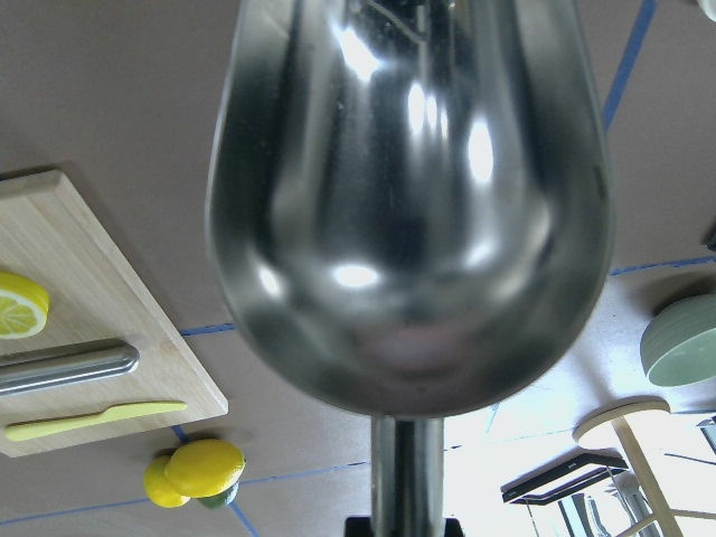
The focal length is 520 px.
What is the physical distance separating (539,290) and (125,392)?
1.548 feet

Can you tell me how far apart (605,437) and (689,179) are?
56.5cm

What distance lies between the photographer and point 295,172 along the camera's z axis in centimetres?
10.3

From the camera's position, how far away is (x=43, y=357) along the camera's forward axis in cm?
42.3

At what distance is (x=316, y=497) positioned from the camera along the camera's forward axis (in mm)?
868

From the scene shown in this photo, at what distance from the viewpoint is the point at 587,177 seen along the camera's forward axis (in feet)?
0.372

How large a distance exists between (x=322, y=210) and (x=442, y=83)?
3.4 cm

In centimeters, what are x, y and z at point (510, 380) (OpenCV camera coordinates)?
(3.3, 2.5, 11.1)

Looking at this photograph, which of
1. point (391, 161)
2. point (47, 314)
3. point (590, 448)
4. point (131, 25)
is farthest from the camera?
point (590, 448)

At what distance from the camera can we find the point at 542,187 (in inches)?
4.22

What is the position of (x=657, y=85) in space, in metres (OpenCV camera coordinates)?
(0.193, -0.118, 0.335)

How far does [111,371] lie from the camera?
0.418m

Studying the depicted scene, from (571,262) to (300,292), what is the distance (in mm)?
58

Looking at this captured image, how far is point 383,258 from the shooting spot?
10.1 cm

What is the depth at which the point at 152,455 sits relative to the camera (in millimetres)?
642

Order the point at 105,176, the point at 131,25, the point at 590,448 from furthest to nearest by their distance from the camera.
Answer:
the point at 590,448, the point at 105,176, the point at 131,25

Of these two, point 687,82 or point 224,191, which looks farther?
point 687,82

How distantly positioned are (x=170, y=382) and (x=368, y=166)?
445 mm

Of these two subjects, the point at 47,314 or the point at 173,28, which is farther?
the point at 47,314

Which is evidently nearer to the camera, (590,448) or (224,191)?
(224,191)

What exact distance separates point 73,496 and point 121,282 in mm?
497

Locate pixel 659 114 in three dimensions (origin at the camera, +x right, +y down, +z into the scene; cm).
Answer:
(20.6, -10.4, 35.4)

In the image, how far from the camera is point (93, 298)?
0.382m
